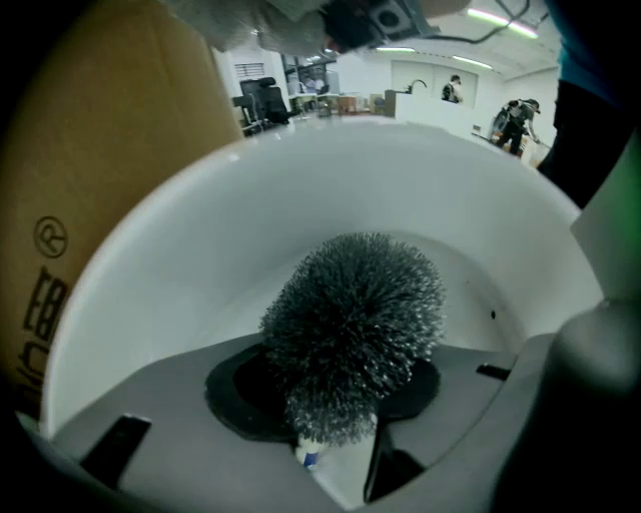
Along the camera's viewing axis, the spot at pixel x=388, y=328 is 8.3 cm out.
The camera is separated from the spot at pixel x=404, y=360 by 7.4 cm.
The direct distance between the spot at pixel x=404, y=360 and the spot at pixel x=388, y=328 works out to 2.3 cm.
